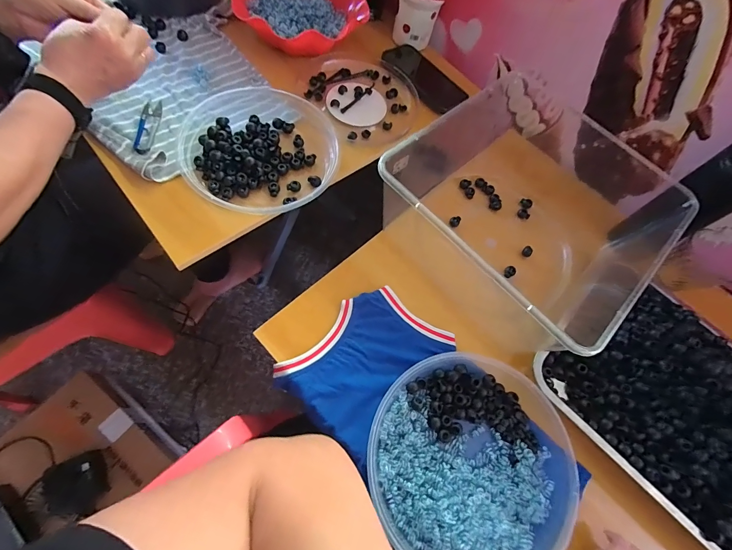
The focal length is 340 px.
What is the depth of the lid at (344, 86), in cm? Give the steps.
Endpoints: (304, 97), (418, 97)
True size ≈ 19.1 cm
Size in pixels = 418 − 304 = 114 px
Depth = focal length × true size / size in pixels = 340 × 19.1 / 114 = 57.0 cm
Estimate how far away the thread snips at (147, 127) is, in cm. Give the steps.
Endpoints: (158, 100), (141, 154)
True size ≈ 8.0 cm
Size in pixels = √((158 − 141)² + (154 − 100)²) = 57 px
Depth = focal length × true size / size in pixels = 340 × 8.0 / 57 = 47.7 cm
